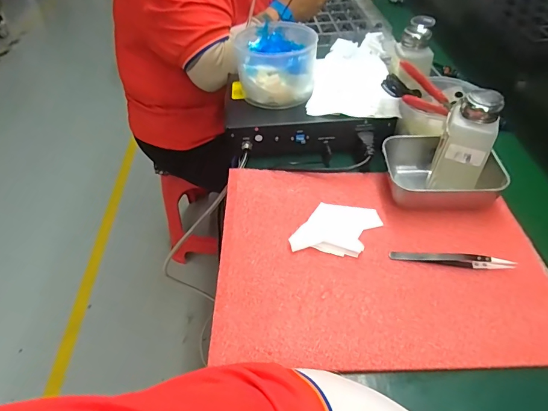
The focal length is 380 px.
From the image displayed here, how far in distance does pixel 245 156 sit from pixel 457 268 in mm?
298

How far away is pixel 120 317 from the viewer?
3.969 ft

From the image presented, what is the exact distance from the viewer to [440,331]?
0.359 metres

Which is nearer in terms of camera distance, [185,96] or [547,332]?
[547,332]

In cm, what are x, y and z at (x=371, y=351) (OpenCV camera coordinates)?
(9.1, 13.5, 34.9)

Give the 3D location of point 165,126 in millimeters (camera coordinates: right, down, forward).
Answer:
(-245, -180, 869)

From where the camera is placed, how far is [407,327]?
0.363m

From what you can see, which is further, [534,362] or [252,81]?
[252,81]

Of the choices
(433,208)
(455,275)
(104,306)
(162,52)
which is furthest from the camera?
(104,306)

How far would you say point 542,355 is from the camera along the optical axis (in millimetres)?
341

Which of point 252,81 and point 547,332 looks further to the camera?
point 252,81

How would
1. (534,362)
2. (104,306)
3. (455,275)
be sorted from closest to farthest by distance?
1. (534,362)
2. (455,275)
3. (104,306)

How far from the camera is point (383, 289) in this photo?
0.393m

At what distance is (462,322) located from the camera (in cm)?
36.3

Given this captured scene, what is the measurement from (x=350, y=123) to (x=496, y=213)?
0.215 metres

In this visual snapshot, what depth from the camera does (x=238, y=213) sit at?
0.466 m

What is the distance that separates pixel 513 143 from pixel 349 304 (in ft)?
1.290

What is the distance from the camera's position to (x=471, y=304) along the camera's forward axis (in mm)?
376

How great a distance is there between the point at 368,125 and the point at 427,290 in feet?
0.797

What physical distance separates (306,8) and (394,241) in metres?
0.541

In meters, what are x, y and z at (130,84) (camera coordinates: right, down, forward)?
(-0.314, -0.266, 0.842)

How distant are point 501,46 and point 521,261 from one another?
61.8 cm

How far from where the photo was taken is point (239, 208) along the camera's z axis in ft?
1.547
